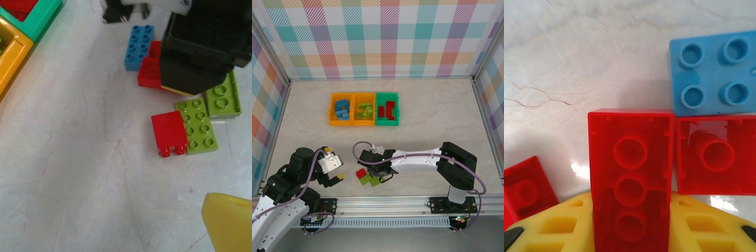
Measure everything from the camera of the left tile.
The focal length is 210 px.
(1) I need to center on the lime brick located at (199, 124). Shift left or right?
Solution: Right, judging by the image.
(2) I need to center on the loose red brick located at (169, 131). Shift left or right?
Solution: Right, judging by the image.
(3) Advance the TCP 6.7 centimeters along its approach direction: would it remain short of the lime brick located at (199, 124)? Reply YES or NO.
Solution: YES
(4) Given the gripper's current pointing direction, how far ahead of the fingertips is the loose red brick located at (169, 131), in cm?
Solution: 12.7 centimeters from the fingertips.
